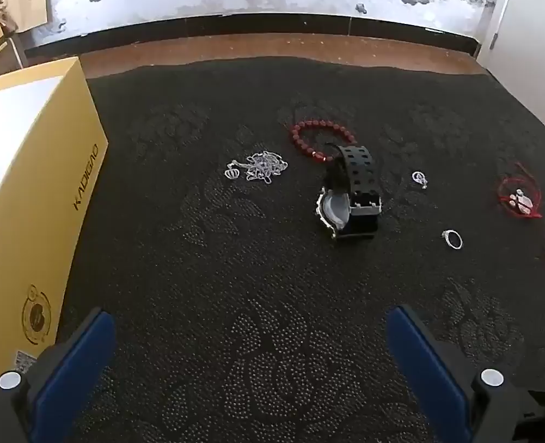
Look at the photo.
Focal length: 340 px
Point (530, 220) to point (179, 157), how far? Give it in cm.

38.6

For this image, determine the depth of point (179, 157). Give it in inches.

12.2

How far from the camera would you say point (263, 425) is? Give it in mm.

185

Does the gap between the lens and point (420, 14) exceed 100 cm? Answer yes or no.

Yes

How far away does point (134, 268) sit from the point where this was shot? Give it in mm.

242

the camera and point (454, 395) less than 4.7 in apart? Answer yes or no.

Yes

